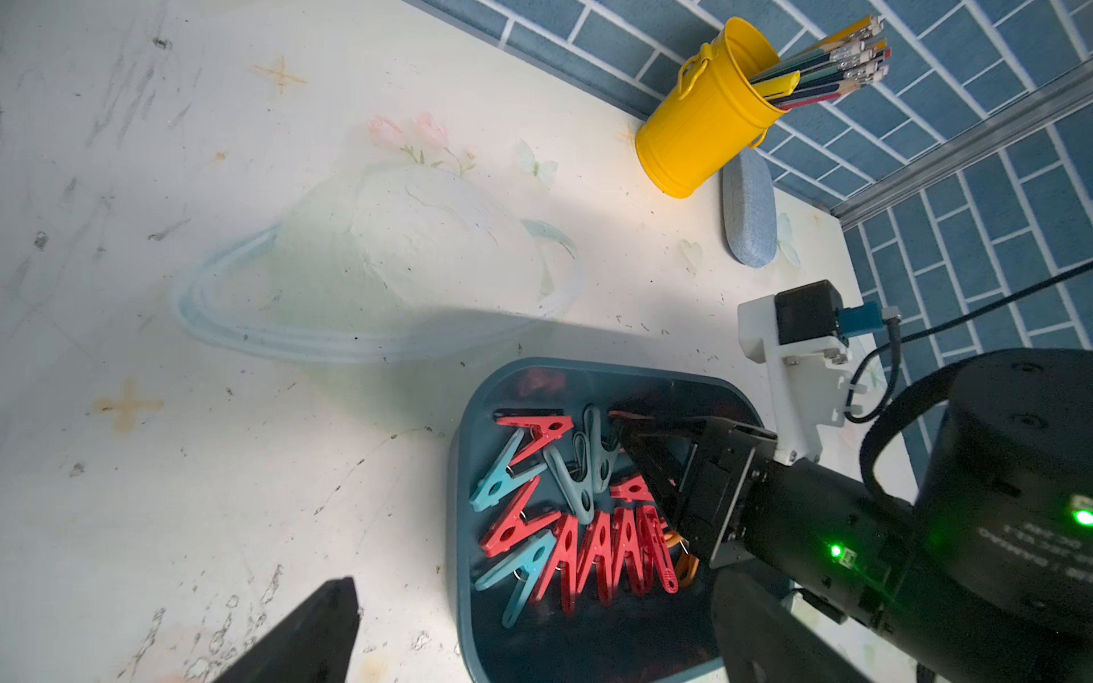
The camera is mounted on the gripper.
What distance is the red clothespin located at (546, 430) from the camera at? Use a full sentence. The z-distance from the camera to the red clothespin located at (546, 430) is 10.5 inches.
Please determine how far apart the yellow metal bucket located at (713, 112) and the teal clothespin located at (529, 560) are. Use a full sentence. The Euclidean distance from the yellow metal bucket located at (713, 112) to the teal clothespin located at (529, 560) measures 15.0 inches.
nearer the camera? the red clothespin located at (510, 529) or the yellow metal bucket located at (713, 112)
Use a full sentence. The red clothespin located at (510, 529) and the yellow metal bucket located at (713, 112) differ in depth, and the closer of them is the red clothespin.
